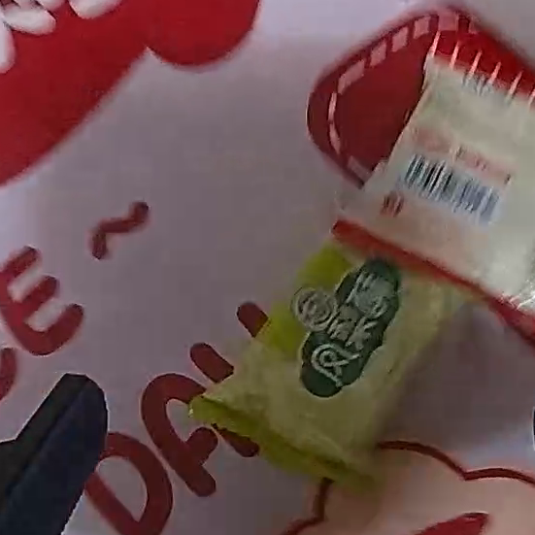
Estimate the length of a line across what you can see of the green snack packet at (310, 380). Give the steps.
True size ≈ 5.6 cm
Edges: (269, 458), (378, 257)
Size in the image = √((378 - 269)² + (458 - 257)²) = 229 px
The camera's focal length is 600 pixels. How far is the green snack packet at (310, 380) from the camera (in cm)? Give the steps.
Depth = focal length · true size / size in the image = 600 · 5.6 / 229 = 14.7 cm
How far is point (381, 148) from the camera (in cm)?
18.4
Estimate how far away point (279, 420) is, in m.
0.134
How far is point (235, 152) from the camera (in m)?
0.180
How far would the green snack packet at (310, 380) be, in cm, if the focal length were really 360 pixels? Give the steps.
Depth = focal length · true size / size in the image = 360 · 5.6 / 229 = 8.8 cm
